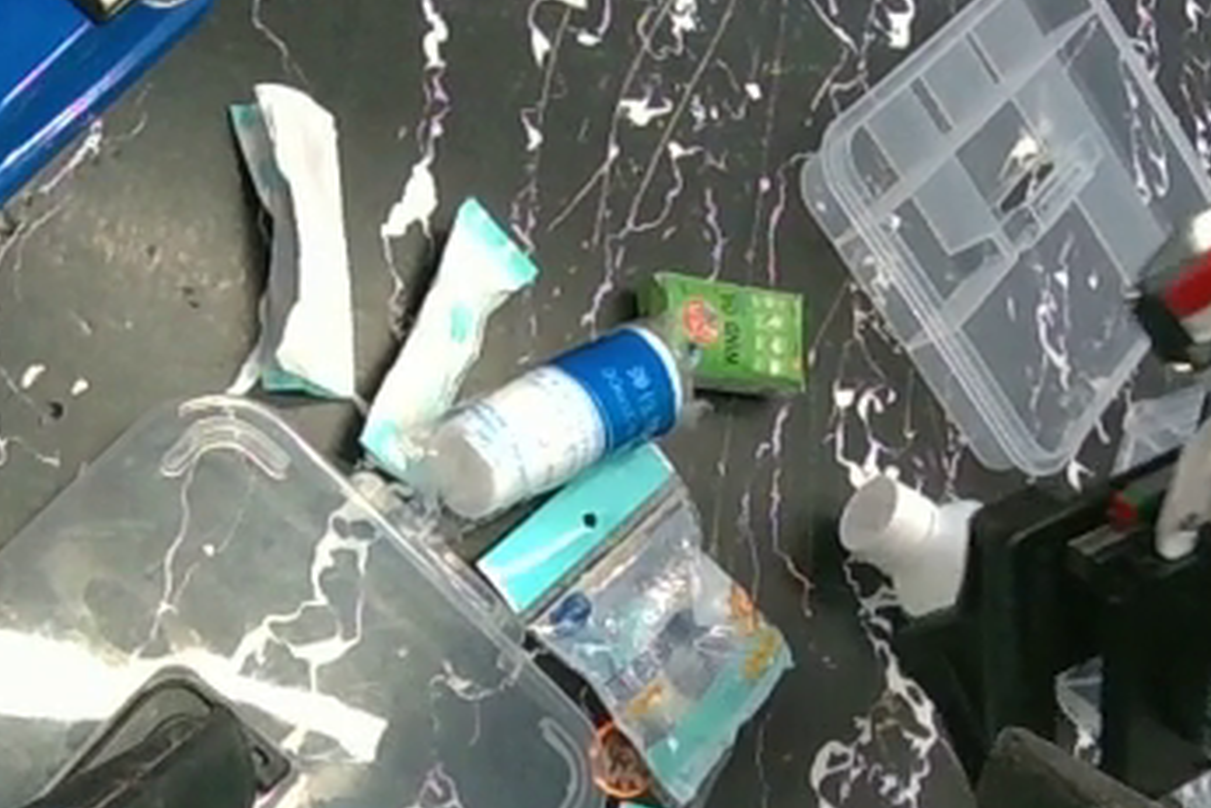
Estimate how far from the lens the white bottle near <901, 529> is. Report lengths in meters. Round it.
0.46 m
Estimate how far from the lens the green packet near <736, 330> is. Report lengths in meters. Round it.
0.45 m
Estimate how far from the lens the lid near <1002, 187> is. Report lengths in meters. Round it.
0.56 m
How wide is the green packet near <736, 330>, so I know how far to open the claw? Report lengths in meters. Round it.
0.04 m
